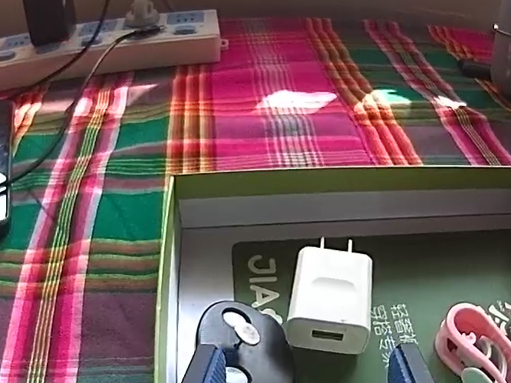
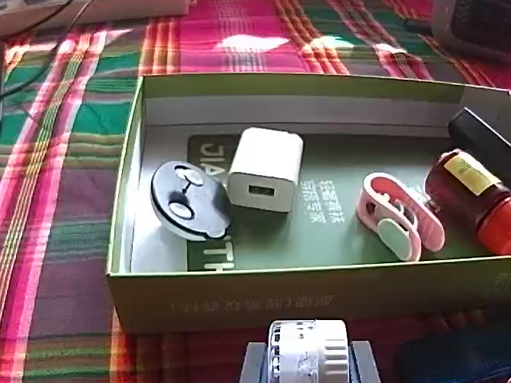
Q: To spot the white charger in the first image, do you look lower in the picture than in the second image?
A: Yes.
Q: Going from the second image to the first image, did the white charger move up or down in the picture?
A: Down.
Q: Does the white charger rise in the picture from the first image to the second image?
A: Yes.
